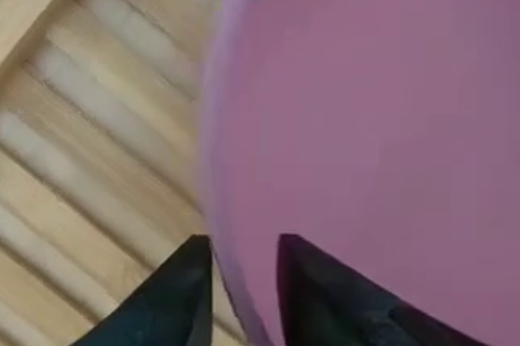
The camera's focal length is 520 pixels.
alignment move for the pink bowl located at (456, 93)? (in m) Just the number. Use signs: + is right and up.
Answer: [0.064, 0.027]
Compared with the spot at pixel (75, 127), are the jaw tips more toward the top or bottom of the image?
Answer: bottom
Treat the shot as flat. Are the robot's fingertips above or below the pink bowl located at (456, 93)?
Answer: below
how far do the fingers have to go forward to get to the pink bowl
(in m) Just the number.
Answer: 0.051
